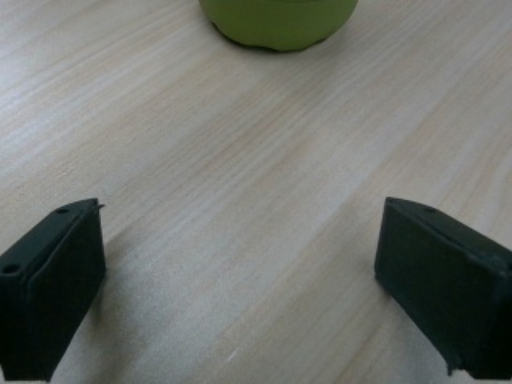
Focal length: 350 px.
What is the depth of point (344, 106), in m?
0.135
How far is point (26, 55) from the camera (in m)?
0.148
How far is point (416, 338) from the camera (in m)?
0.095
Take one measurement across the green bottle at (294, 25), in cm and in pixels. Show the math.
Real size ≈ 5.2 cm
Endpoints: (215, 25), (341, 25)
Size in pixels = 341 - 215 = 126 px
